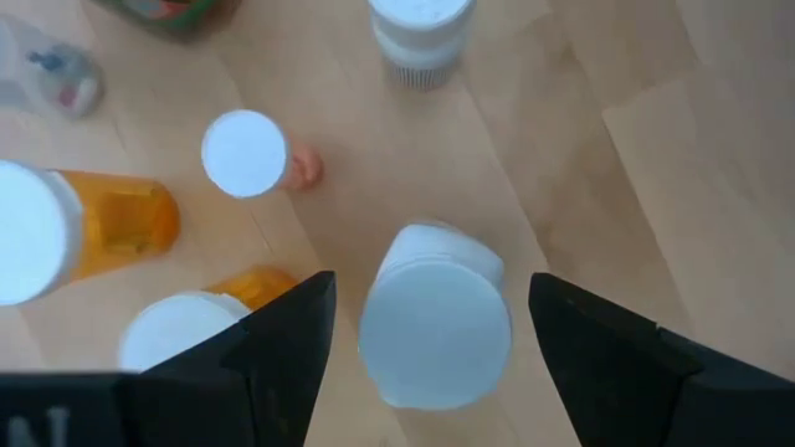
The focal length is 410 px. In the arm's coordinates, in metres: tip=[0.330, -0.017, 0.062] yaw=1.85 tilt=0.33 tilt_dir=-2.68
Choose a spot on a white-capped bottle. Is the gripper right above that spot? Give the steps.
White-capped bottle: at (435, 328)
Spot straight below the gripper: (436, 294)
Gap right in the picture ~ -0.001 m
Gap up in the picture ~ -0.006 m
Picture right, in the arm's axes = (cos(yaw), sin(yaw)) = (cos(1.85), sin(1.85)) = (-0.276, 0.961)
Picture up, in the arm's axes = (-sin(yaw), cos(yaw)) = (-0.961, -0.276)
Move = gap right * picture right + gap up * picture up = -0.001 * (-0.276, 0.961) + (-0.006) * (-0.961, -0.276) = (0.006, 0.001) m
New position = tip + move = (0.330, -0.017) + (0.006, 0.001) = (0.336, -0.016) m
Length of the move = sqrt(0.006**2 + 0.001**2) = 0.006 m
Lined up (within 0.02 m)? 0.006 < 0.02, so yes
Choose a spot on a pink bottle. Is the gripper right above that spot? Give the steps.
Pink bottle: at (250, 154)
Spot straight below the gripper: (436, 294)
Gap right in the picture ~ -0.055 m
Gap up in the picture ~ 0.039 m
Picture right, in the arm's axes = (cos(yaw), sin(yaw)) = (cos(1.85), sin(1.85)) = (-0.276, 0.961)
Picture up, in the arm's axes = (-sin(yaw), cos(yaw)) = (-0.961, -0.276)
Move = gap right * picture right + gap up * picture up = -0.055 * (-0.276, 0.961) + 0.039 * (-0.961, -0.276) = (-0.022, -0.064) m
New position = tip + move = (0.330, -0.017) + (-0.022, -0.064) = (0.308, -0.081) m
Length of the move = sqrt((-0.022)**2 + (-0.064)**2) = 0.068 m
Lined up (within 0.02 m)? 0.068 >= 0.02, so no
